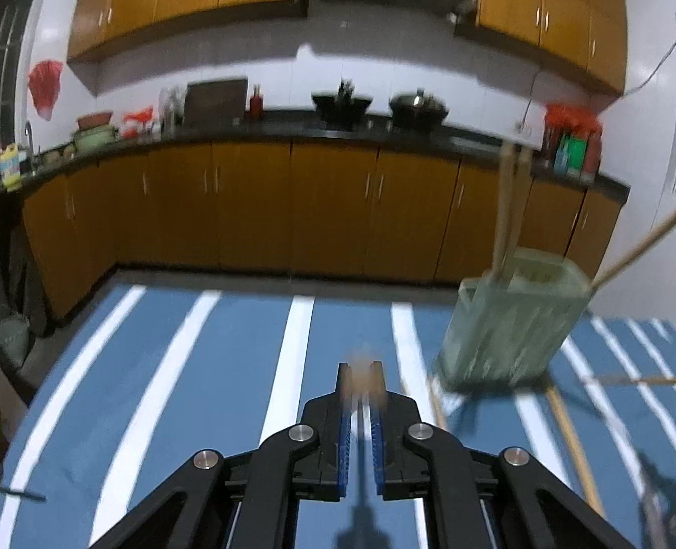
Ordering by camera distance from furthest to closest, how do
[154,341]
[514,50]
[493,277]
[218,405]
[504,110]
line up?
[504,110]
[514,50]
[154,341]
[218,405]
[493,277]

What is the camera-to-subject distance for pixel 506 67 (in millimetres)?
1441

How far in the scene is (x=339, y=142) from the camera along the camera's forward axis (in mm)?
1264

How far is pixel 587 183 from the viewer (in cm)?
126.2

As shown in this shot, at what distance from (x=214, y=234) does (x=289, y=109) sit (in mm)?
873

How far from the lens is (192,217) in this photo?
144.6 cm

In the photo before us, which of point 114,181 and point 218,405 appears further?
point 114,181

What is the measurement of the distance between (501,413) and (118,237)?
6.441ft

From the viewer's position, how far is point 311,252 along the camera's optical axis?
154.6cm

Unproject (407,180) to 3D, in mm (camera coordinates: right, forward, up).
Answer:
(310, 1339, 431)

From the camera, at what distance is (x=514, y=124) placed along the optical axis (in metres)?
1.632

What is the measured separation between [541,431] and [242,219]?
4.781 ft

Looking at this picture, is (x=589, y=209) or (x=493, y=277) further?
(x=589, y=209)

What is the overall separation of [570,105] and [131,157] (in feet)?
9.082

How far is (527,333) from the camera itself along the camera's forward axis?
0.250 meters

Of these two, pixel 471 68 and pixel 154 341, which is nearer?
pixel 154 341

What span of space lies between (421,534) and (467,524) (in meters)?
0.201

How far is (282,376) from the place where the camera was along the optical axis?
1.000ft

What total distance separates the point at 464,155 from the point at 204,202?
49.51 inches

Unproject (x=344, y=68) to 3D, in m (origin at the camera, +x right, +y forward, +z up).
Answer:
(0.015, 1.550, 1.232)

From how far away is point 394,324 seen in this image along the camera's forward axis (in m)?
0.389

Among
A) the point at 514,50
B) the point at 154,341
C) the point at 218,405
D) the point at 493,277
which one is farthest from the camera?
the point at 514,50

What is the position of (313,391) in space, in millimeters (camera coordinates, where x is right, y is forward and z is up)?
(-26, 291, -116)
